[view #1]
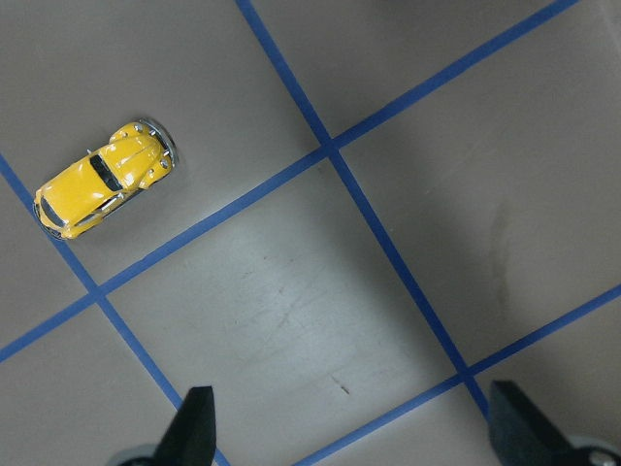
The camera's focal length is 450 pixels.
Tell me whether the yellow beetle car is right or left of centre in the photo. Left
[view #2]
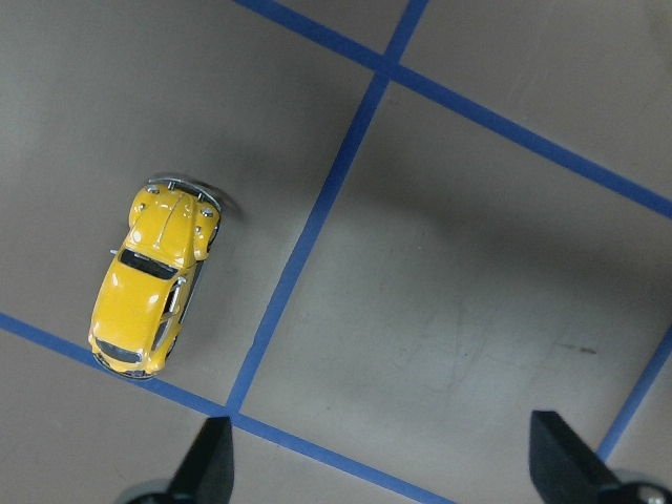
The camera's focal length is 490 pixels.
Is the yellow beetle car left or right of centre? Left
